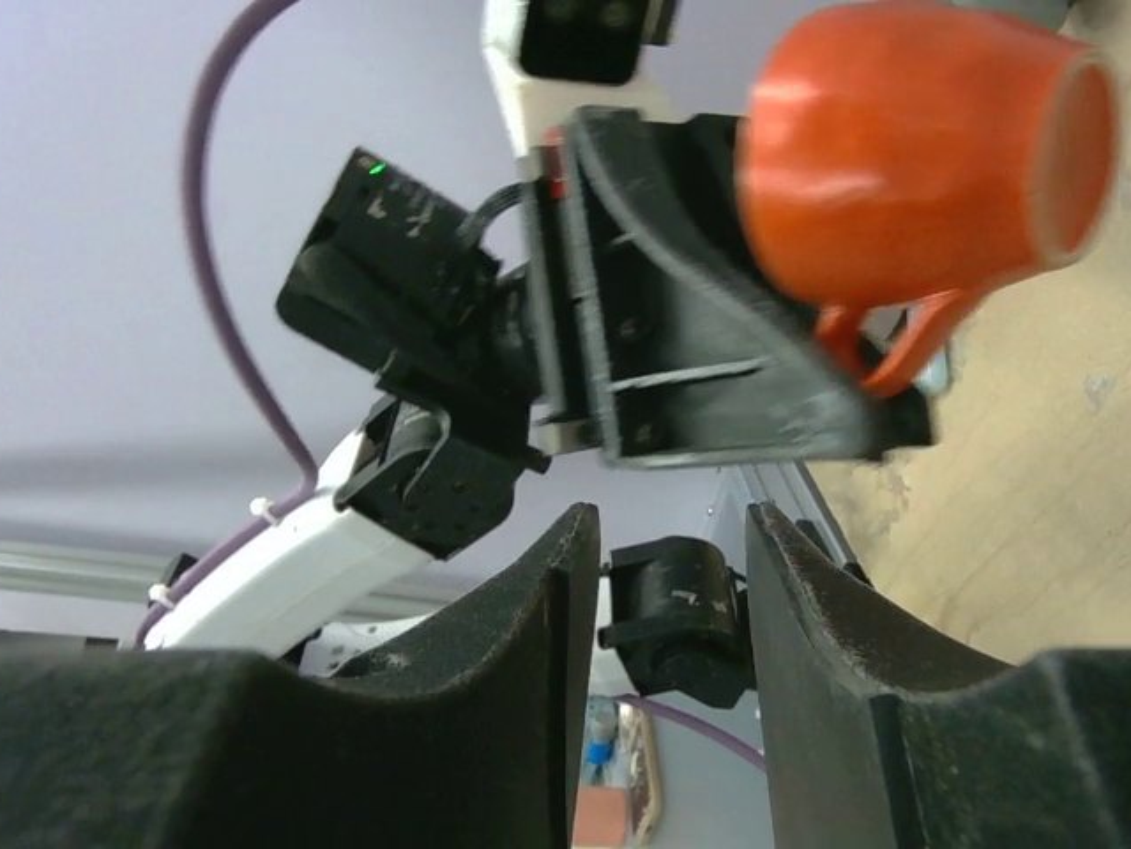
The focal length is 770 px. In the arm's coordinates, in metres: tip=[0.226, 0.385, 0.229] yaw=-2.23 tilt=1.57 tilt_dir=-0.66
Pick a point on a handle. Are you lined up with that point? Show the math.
Handle: pixel (944, 308)
Where the gripper would land, going straight down: right of the image
Offset right in the image ≈ 0.040 m (as if seen from straight overhead; perspective puts the point's pixel left of the landing spot)
Offset up in the image ≈ 0.033 m
Image right, in the arm's axes = (cos(yaw), sin(yaw)) = (cos(-2.23), sin(-2.23)) = (-0.612, -0.790)
Image up, in the arm's axes = (-sin(yaw), cos(yaw)) = (0.790, -0.612)
Move = offset right × image right + offset up × image up = 0.040 × (-0.612, -0.790) + 0.033 × (0.790, -0.612) = (0.002, -0.052) m
Target = tip + move = (0.226, 0.385) + (0.002, -0.052) = (0.228, 0.333) m
Distance to move = √(0.002² + (-0.052)²) = 0.052 m
Lined up (within 0.02 m)? 0.052 ≥ 0.02, so no
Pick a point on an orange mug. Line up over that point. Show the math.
Orange mug: pixel (928, 163)
Where the gripper would land, going straight down: right of the image
Offset right in the image ≈ 0.065 m (as if seen from straight overhead; perspective puts the point's pixel left of the landing spot)
Offset up in the image ≈ 0.037 m
Image right, in the arm's axes = (cos(yaw), sin(yaw)) = (cos(-2.23), sin(-2.23)) = (-0.612, -0.790)
Image up, in the arm's axes = (-sin(yaw), cos(yaw)) = (0.790, -0.612)
Move = offset right × image right + offset up × image up = 0.065 × (-0.612, -0.790) + 0.037 × (0.790, -0.612) = (-0.011, -0.074) m
Target = tip + move = (0.226, 0.385) + (-0.011, -0.074) = (0.215, 0.311) m
Distance to move = √((-0.011)² + (-0.074)²) = 0.075 m
Lined up before moving (within 0.02 m)? 0.075 ≥ 0.02, so no
